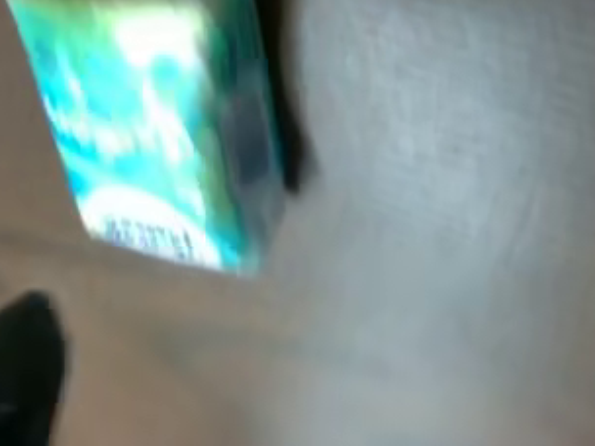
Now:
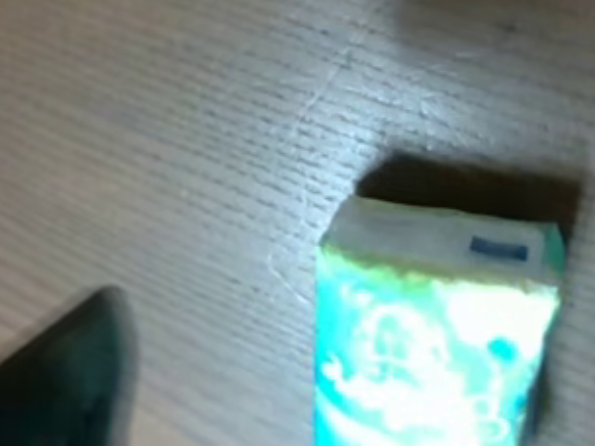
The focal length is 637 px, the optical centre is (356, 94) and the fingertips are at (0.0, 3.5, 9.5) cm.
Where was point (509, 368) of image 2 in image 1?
[175, 84]
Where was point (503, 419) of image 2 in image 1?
[187, 139]
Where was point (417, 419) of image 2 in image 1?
[113, 144]
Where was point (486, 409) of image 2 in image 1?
[169, 130]
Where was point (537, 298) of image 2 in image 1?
[184, 9]
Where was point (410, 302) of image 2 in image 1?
[79, 31]
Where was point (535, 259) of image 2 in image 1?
out of view
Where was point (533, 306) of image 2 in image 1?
[182, 17]
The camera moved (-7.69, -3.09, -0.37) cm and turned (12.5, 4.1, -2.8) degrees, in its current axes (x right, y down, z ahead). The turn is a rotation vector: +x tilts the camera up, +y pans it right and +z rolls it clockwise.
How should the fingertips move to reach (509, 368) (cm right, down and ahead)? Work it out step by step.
Same point in image 1: (175, 84)
Lens distortion: small
Without the rotation = (175, 84) rotated by (-12.5, -4.1, 2.8) degrees = (118, 216)
Parallax in x = 118 - 509 = -391 px
Pixels from centre = 118 - 356 = -238 px
Depth = (focal length * move right - pixels from centre * move ahead) / parallax = (637 * (-7.69) - (-238) * (-0.37)) / (-391) = (-4898.53 - 88.06) / (-391) = -4986.59 / (-391) = 12.8 cm
Right of the camera = (x - centre x) * depth / focal length = (509 - 356) * 12.8 / 637 = 3.1 cm
Down from the camera = (y - centre y) * depth / focal length = (368 - 94) * 12.8 / 637 = 5.5 cm
From the fingertips = (right, down, depth) - fingertips = (3.1, 5.5, 12.8) - (0.0, 3.5, 9.5) = (3.1, 2.0, 3.3) cm
Would the fingertips close on that exact spot? no
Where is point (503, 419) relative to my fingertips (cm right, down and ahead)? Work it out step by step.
Same point in image 1: (187, 139)
Lens distortion: small
Without the rotation = (187, 139) rotated by (-12.5, -4.1, 2.8) degrees = (124, 276)
Parallax in x = 124 - 503 = -379 px
Pixels from centre = 124 - 356 = -232 px
Depth = (focal length * move right - pixels from centre * move ahead) / parallax = (637 * (-7.69) - (-232) * (-0.37)) / (-379) = (-4898.53 - 85.84) / (-379) = -4984.37 / (-379) = 13.2 cm
Right of the camera = (x - centre x) * depth / focal length = (503 - 356) * 13.2 / 637 = 3.0 cm
Down from the camera = (y - centre y) * depth / focal length = (419 - 94) * 13.2 / 637 = 6.7 cm
From the fingertips = (right, down, depth) - fingertips = (3.0, 6.7, 13.2) - (0.0, 3.5, 9.5) = (3.0, 3.2, 3.7) cm
Would the fingertips close on that exact spot? no
